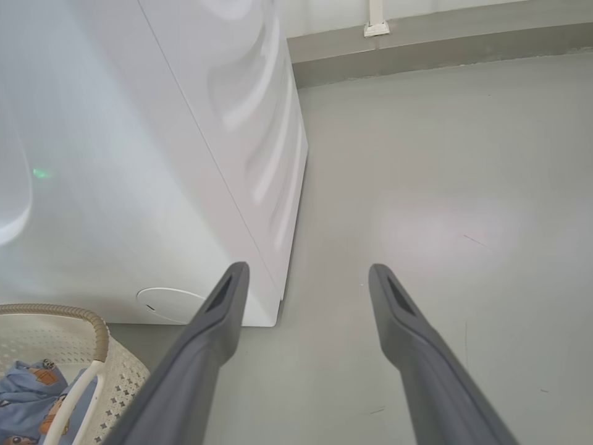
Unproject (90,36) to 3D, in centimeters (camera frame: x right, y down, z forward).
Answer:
(-10.0, -9.1, 14.6)

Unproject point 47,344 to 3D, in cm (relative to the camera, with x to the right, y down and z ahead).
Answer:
(-34.1, 16.8, 41.3)

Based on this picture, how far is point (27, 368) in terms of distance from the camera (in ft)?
1.14

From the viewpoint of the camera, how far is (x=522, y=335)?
345 mm

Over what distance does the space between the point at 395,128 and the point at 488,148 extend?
189mm

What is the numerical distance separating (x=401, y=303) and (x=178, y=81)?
203mm

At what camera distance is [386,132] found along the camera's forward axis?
0.67 meters

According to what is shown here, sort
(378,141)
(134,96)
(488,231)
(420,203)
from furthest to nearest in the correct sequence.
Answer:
1. (378,141)
2. (420,203)
3. (488,231)
4. (134,96)

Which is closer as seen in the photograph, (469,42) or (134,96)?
(134,96)

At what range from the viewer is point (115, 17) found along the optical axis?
6.17 inches

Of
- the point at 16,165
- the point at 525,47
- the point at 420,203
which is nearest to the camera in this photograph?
the point at 16,165

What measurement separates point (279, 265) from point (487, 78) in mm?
702

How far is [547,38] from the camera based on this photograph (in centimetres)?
71.5

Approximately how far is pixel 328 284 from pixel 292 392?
0.15m

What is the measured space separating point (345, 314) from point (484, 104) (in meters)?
0.57

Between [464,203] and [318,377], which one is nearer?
[318,377]

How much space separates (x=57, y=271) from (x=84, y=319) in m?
0.06

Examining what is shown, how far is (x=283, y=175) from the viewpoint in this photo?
464mm

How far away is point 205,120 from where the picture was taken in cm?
24.3

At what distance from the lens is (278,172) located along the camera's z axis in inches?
17.17

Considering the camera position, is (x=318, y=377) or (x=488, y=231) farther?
(x=488, y=231)

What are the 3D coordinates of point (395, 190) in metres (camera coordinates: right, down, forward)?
(0.175, -0.057, 0.546)

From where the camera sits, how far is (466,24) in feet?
2.62
